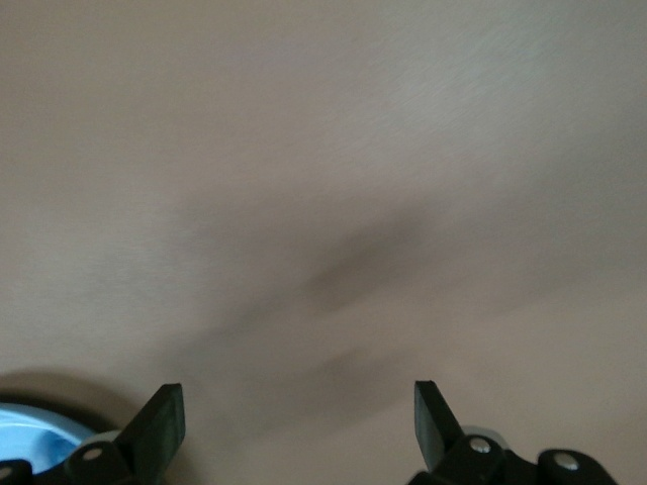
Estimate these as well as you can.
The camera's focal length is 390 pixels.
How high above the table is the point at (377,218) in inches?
It's 0.0 inches up.
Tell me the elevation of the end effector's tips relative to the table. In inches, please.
The drop is 2.1 inches.
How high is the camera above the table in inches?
It's 7.9 inches up.
